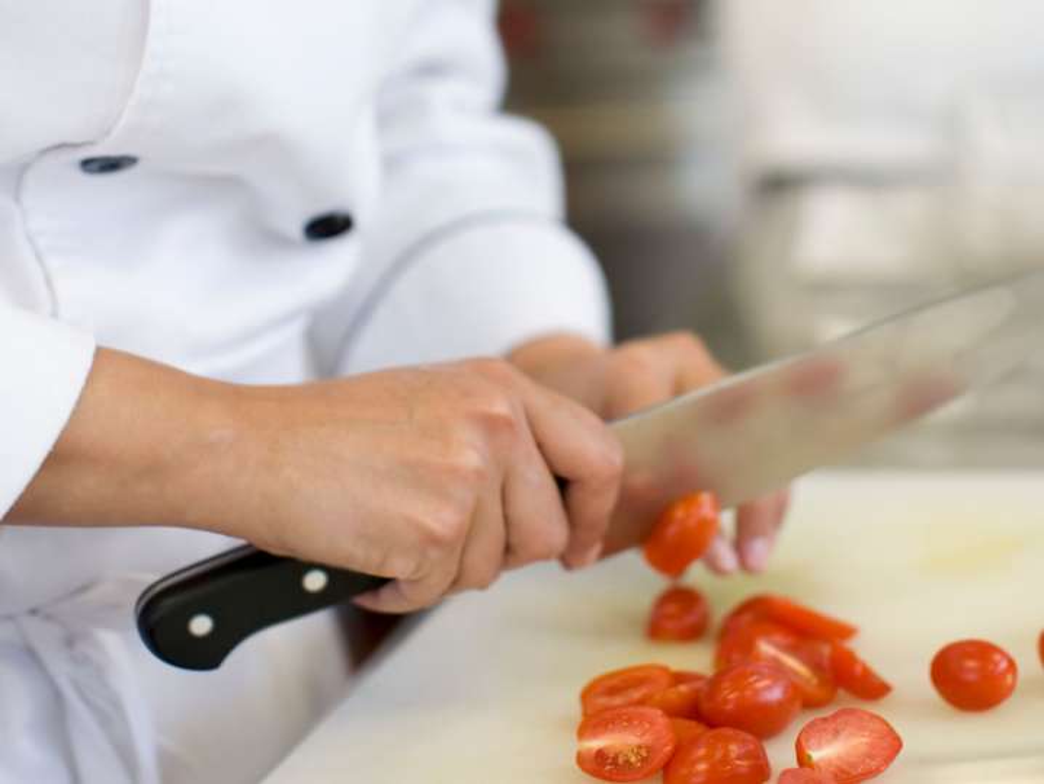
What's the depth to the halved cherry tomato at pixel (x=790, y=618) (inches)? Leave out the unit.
28.3
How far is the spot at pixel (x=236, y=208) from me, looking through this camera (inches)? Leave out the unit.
28.9
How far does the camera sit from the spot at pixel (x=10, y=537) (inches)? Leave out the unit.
26.6
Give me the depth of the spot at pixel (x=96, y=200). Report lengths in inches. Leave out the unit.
27.2
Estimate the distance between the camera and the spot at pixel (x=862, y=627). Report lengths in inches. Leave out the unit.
28.8
